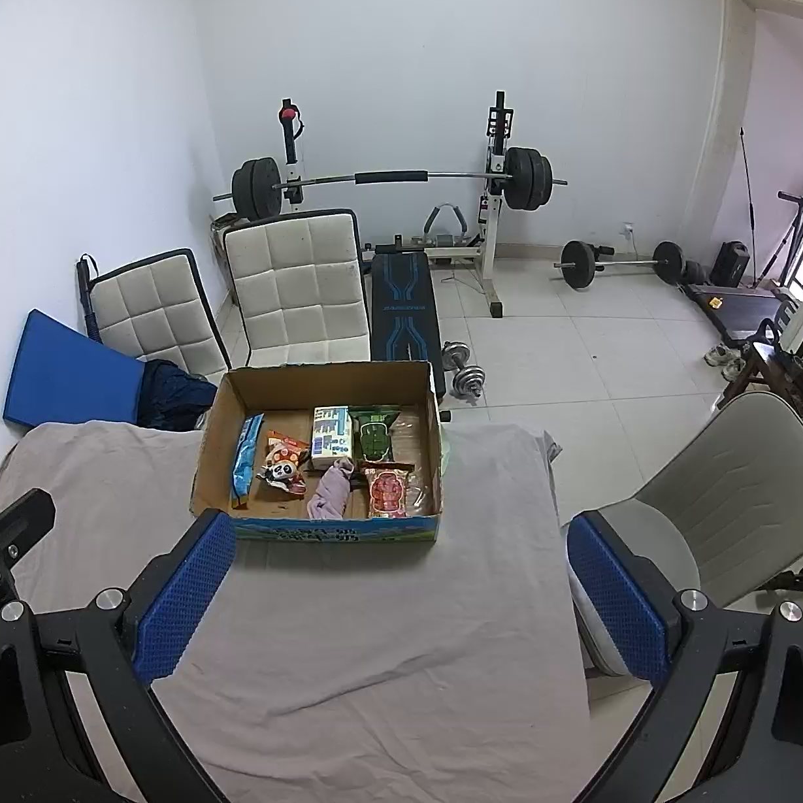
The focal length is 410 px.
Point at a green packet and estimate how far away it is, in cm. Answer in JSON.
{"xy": [372, 421], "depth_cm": 60.8}
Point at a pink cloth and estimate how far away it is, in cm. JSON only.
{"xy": [328, 500], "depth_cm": 54.5}
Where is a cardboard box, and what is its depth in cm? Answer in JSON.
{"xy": [285, 394], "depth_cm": 65.7}
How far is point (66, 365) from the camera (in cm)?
77.7
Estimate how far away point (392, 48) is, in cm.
136.8
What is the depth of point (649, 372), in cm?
169.4
